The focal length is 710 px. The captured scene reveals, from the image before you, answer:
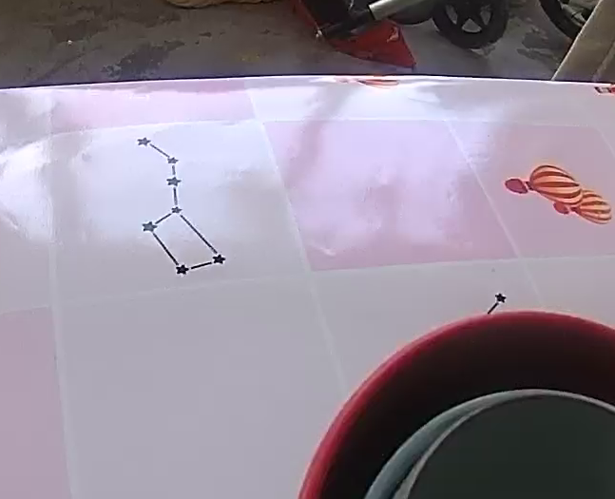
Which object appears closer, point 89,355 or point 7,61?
point 89,355

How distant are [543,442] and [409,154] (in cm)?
19.0

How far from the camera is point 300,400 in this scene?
24.1 centimetres

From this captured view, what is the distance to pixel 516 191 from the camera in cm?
33.6

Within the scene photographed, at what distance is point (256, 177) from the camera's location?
1.003 feet

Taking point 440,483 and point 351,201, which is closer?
point 440,483

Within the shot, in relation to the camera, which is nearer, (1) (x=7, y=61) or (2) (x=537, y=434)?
(2) (x=537, y=434)

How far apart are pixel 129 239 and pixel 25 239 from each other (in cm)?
4.1

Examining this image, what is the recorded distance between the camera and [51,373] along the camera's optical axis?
229 millimetres

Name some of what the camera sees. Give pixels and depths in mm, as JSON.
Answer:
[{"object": "red bowl", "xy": [546, 333], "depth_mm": 179}]

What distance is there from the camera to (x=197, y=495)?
212mm

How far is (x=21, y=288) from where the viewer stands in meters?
0.248

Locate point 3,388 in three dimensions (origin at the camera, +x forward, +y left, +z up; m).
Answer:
(0.221, 0.103, -0.044)

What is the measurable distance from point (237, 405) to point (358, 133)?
158mm

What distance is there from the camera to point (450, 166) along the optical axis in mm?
336

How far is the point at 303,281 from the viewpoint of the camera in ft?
0.899

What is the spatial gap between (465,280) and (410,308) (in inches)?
1.24

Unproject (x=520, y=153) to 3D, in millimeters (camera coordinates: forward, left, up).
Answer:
(356, -109, 53)
